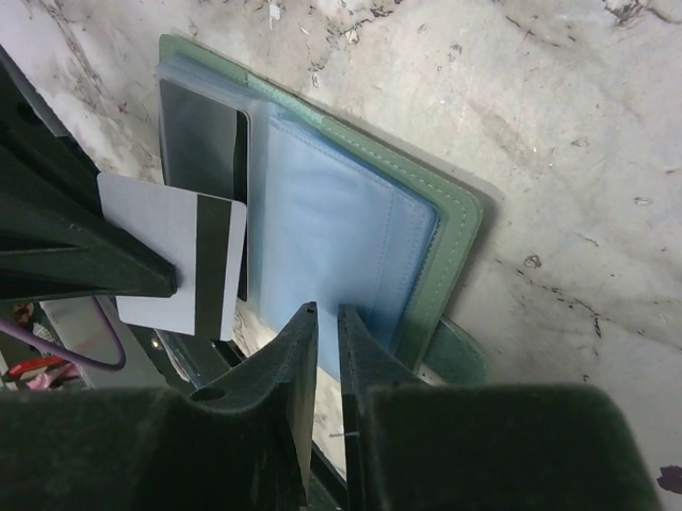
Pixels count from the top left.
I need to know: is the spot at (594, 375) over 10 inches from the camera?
no

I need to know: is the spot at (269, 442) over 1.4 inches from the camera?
yes

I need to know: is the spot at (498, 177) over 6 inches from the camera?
no

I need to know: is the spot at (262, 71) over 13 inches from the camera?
no

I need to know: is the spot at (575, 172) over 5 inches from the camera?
no

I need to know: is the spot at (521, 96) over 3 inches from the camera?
yes

